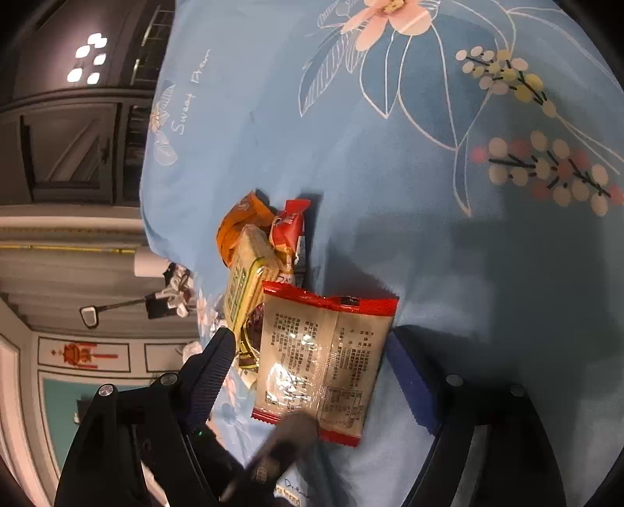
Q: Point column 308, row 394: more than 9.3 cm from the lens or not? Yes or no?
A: yes
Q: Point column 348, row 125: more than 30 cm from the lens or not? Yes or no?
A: no
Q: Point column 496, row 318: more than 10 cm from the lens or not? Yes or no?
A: no
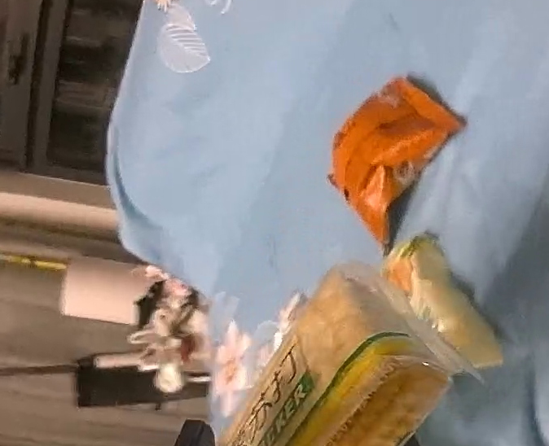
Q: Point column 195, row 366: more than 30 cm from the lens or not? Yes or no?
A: yes
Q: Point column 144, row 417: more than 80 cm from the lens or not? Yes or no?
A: yes
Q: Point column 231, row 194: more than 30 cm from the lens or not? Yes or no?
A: yes
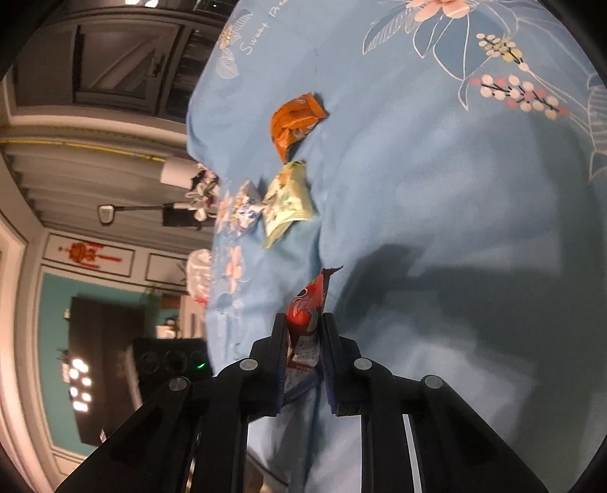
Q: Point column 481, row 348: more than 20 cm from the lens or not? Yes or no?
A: no
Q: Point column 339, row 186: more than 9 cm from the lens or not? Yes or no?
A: yes
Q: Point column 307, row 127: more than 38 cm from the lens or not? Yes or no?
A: no
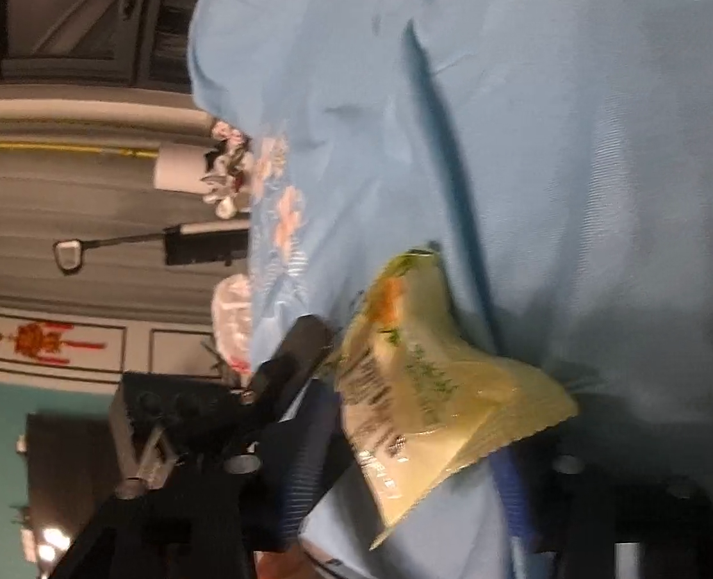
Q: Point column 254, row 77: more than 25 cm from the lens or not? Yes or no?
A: yes
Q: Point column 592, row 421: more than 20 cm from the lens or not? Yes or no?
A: no
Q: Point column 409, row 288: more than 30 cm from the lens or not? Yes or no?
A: no
